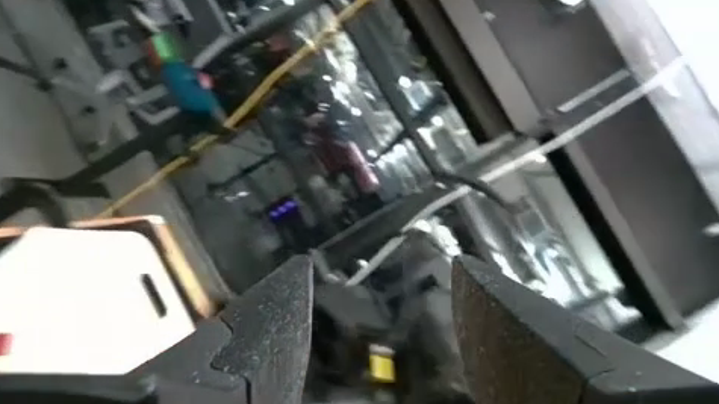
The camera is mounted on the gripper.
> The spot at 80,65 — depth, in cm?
295.8 cm.
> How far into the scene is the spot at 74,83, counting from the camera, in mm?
2708 mm.
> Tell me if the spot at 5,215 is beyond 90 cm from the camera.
Nope.
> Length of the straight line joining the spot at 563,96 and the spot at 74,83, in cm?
307.4 cm.
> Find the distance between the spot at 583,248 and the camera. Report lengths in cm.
361.1 cm.
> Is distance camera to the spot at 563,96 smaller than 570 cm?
Yep.
